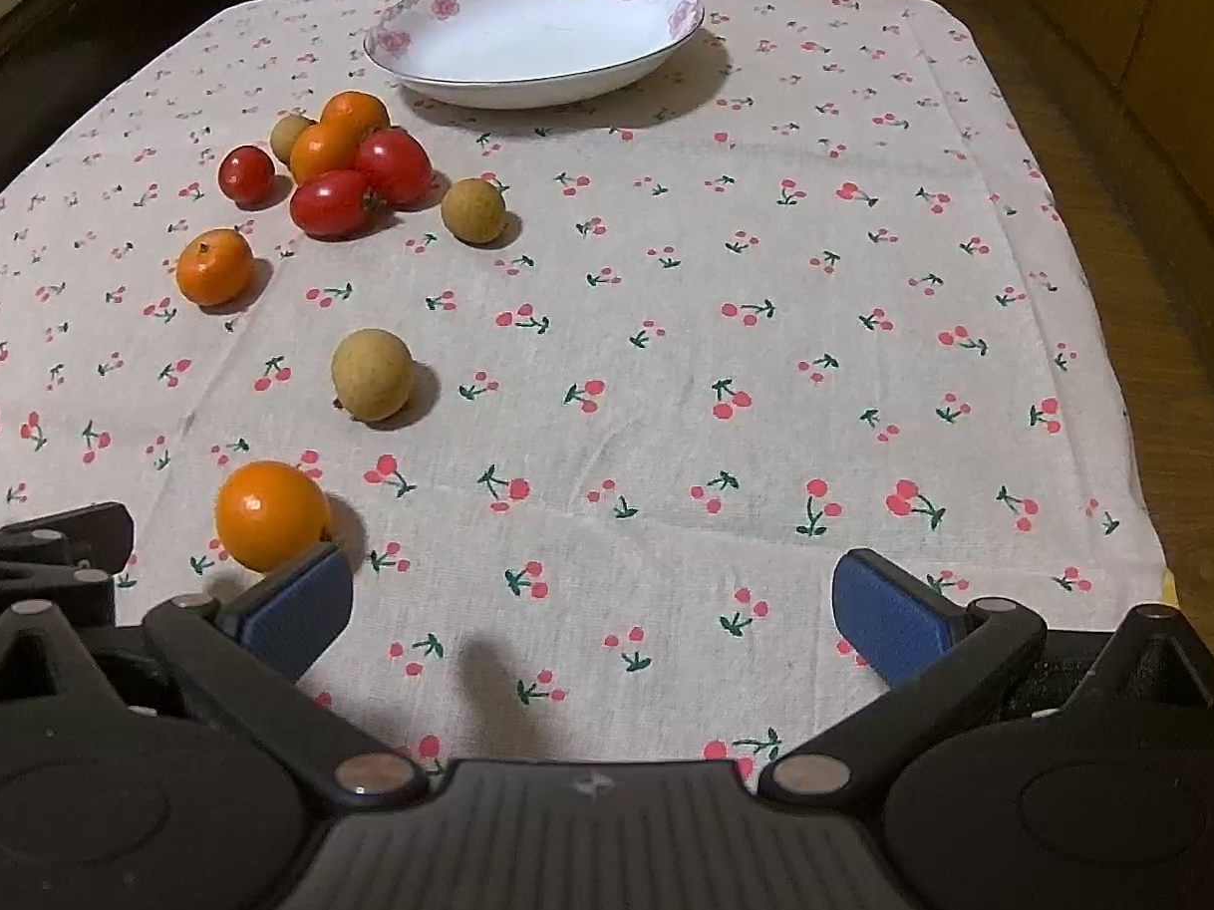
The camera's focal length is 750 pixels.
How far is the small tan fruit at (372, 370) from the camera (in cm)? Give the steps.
Actual size: about 3.0 cm
Edges: (372, 329), (372, 422)
Apparent size = 422 - 329 = 93 px
Depth = focal length * actual size / apparent size = 750 * 3.0 / 93 = 24.2 cm
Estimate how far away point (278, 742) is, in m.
0.058
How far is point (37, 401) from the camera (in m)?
0.247
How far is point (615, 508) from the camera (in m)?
0.214
